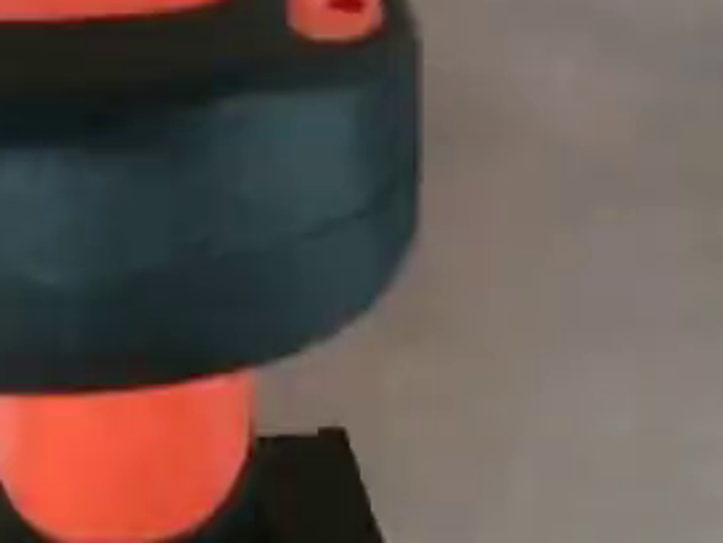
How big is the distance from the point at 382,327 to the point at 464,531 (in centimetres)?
7.3

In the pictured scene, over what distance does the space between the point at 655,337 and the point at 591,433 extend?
0.110 feet

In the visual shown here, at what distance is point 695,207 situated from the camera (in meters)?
0.268

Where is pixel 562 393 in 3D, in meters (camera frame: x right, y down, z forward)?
(0.053, 0.032, 0.293)

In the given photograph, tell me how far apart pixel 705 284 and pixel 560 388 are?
0.153 feet

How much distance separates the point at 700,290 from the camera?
279 mm

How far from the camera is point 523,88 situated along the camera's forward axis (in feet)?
0.820

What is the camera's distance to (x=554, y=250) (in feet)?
0.891

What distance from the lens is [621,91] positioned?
0.252 m

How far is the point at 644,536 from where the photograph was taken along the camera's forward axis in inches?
12.51

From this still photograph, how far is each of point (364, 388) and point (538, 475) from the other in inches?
2.26

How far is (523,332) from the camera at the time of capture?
28.3cm

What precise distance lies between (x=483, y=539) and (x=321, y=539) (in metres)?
0.205

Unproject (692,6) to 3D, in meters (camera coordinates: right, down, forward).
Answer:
(0.076, -0.062, 0.242)

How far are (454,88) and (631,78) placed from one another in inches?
1.64

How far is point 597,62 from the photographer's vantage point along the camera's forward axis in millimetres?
248

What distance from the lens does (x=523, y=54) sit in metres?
0.246

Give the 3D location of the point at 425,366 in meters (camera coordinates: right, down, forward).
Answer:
(0.016, 0.025, 0.287)
